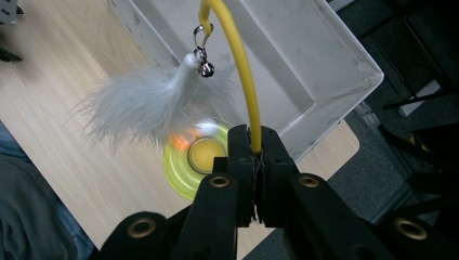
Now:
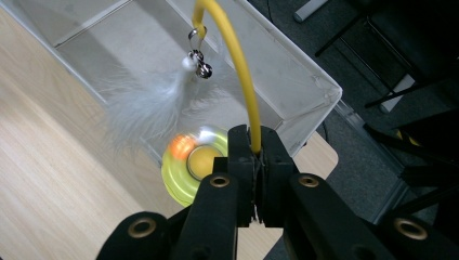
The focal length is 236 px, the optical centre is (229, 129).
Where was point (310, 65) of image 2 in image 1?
[356, 48]
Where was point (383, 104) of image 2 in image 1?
[402, 108]
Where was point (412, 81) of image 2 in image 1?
[437, 88]
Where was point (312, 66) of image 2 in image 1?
[358, 49]
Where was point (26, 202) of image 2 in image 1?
[74, 141]
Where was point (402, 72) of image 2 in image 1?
[425, 78]
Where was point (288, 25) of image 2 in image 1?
hidden
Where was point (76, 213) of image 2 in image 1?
[116, 158]
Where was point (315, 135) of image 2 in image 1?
[342, 122]
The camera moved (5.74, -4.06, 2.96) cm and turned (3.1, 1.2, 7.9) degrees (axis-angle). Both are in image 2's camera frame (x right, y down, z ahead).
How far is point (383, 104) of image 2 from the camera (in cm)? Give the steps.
In image 1: (402, 108)
Lens distortion: small
Without the rotation = (402, 108) rotated by (-3.1, -1.2, -7.9) degrees = (390, 98)
Disparity in x = 390 - 383 = 7 px, too small to triangulate
Depth by eye ~ 135.3 cm
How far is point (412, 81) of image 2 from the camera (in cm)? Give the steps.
In image 1: (437, 88)
Lens distortion: small
Without the rotation = (437, 88) rotated by (-3.1, -1.2, -7.9) degrees = (420, 75)
Disparity in x = 420 - 412 = 8 px, too small to triangulate
Depth by eye ~ 140.6 cm
